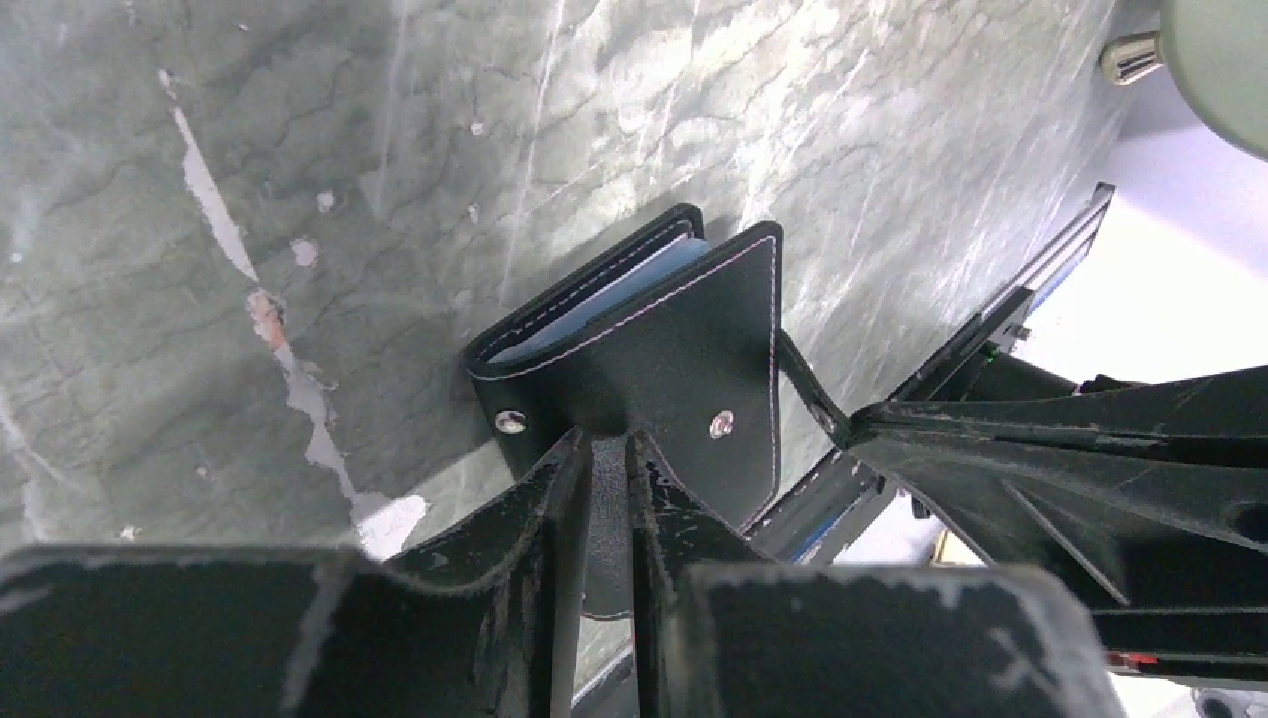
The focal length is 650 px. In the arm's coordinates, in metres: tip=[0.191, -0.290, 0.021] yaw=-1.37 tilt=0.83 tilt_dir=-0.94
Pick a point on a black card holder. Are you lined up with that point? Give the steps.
Black card holder: pixel (667, 367)
Spot straight below the gripper: (601, 435)
Offset right in the picture ≈ 0.020 m
Offset up in the picture ≈ 0.011 m
Picture right, in the arm's axes = (cos(yaw), sin(yaw)) = (cos(-1.37), sin(-1.37)) = (0.199, -0.980)
Picture up, in the arm's axes = (-sin(yaw), cos(yaw)) = (0.980, 0.199)
Move = offset right · picture right + offset up · picture up = 0.020 · (0.199, -0.980) + 0.011 · (0.980, 0.199) = (0.015, -0.017) m
Target = tip + move = (0.191, -0.290) + (0.015, -0.017) = (0.206, -0.307) m
Length of the move = √(0.015² + (-0.017)²) = 0.023 m
Lined up (within 0.02 m)? 0.023 ≥ 0.02, so no
